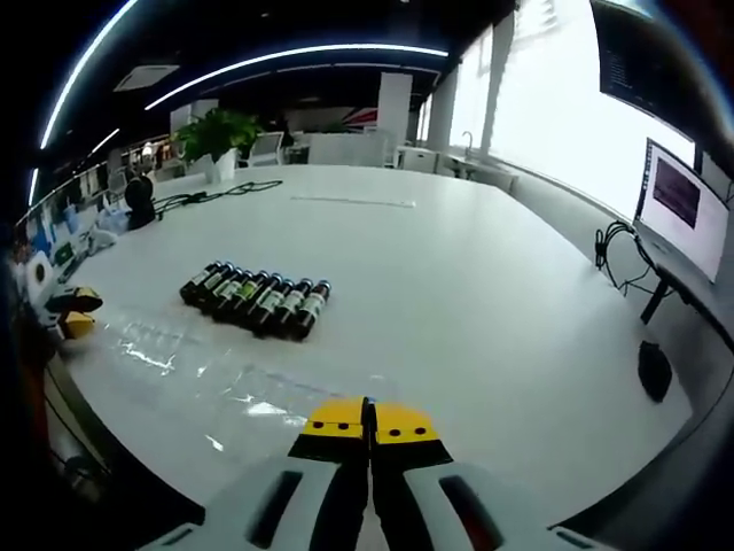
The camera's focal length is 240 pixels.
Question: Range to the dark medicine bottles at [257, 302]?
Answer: approx. 207 millimeters

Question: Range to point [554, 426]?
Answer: approx. 130 millimeters

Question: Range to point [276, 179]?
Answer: approx. 741 millimeters

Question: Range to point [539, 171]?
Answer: approx. 1213 millimeters

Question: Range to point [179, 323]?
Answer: approx. 188 millimeters

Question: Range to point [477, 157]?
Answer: approx. 2254 millimeters

